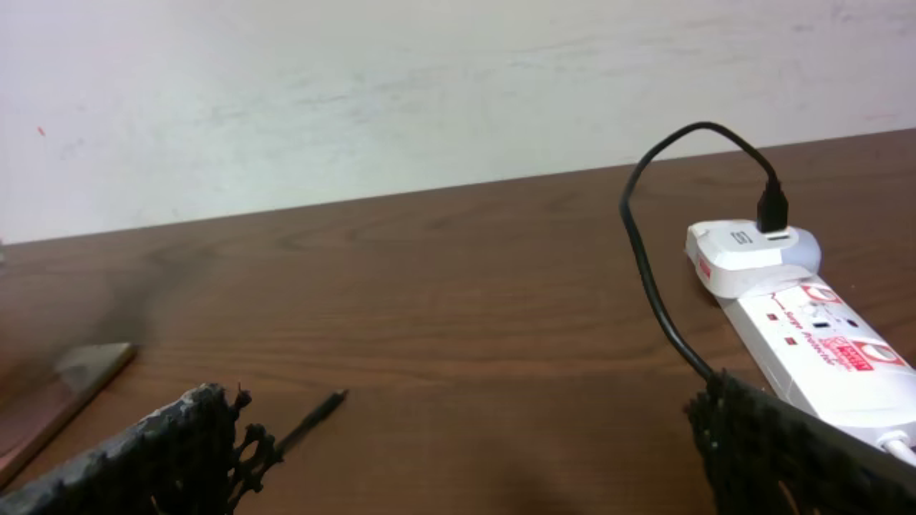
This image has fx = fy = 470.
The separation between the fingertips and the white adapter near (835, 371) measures 252mm.
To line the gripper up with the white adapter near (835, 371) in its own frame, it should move 201mm to the right and 86mm down.
